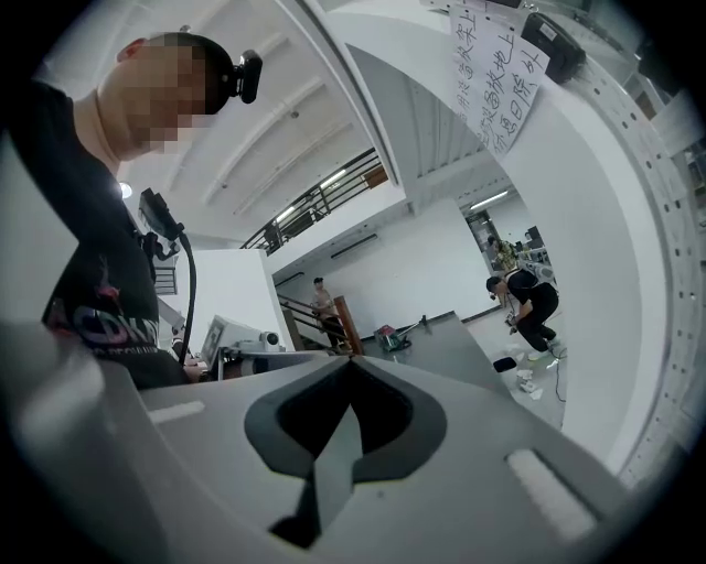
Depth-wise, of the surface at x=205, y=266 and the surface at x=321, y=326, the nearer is the surface at x=205, y=266.
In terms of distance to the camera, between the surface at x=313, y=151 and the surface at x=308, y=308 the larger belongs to the surface at x=313, y=151.
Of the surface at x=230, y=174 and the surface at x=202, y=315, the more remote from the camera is the surface at x=230, y=174.
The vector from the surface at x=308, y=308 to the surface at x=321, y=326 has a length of 0.56 metres.
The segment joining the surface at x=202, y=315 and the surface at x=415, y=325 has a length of 4.26 metres.
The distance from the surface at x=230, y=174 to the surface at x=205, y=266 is 4.15 metres.
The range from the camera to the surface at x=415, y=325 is 3.66 metres.
